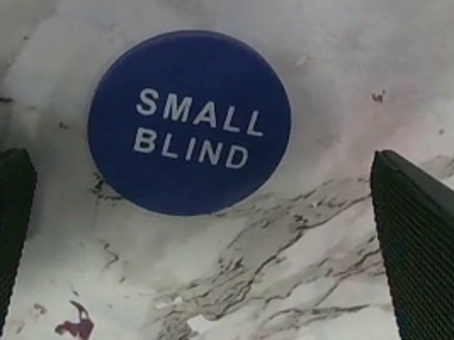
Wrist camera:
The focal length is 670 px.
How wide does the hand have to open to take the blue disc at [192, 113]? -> 4.7 cm
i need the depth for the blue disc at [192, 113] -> 15.6 cm
